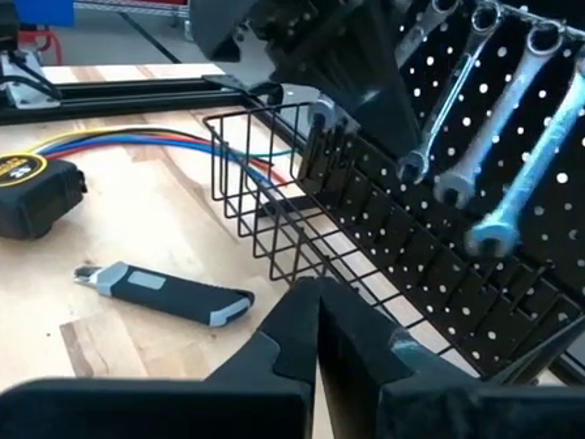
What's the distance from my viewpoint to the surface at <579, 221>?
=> That's 27.2 centimeters.
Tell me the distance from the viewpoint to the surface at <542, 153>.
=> I'd say 27.0 centimeters.
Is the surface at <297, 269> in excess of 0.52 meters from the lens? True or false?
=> false
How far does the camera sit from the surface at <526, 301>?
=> Close to 30.6 centimeters.
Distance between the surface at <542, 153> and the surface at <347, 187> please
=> Somewhere around 19.5 centimeters.
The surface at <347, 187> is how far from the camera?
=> I'd say 43.7 centimeters.
